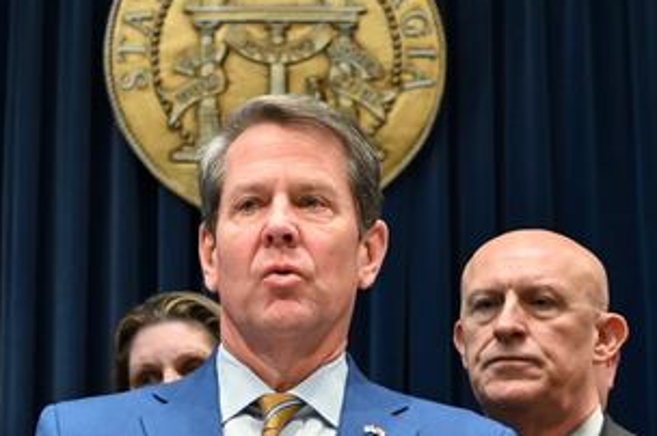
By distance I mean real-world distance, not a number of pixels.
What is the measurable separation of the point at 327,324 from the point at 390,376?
81.2 inches

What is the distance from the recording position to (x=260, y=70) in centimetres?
442

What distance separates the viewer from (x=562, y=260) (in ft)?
10.6

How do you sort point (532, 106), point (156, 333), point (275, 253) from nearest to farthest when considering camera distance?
point (275, 253) < point (156, 333) < point (532, 106)

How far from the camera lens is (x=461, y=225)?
440 cm

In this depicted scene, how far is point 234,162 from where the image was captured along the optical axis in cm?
235

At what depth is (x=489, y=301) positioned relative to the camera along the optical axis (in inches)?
126

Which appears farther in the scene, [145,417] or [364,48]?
[364,48]

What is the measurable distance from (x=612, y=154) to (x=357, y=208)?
2.20 m

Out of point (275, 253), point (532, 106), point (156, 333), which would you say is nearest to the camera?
point (275, 253)

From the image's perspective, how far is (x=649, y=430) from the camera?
4.26 m

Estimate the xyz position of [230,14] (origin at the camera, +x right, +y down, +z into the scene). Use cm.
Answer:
(-26, -53, 442)

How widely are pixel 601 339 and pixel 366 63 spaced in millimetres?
1359

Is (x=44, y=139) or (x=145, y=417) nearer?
(x=145, y=417)

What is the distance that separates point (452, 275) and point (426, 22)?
2.16ft

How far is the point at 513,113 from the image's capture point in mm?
4430

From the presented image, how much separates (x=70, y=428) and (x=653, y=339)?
2372 mm

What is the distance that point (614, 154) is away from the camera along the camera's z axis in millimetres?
4442

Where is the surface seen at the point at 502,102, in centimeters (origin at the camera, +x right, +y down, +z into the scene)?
(45, -30, 446)

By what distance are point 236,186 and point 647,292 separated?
221 centimetres

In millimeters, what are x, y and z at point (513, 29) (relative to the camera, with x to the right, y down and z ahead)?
(484, -496, 4473)

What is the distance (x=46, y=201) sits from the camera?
442 centimetres
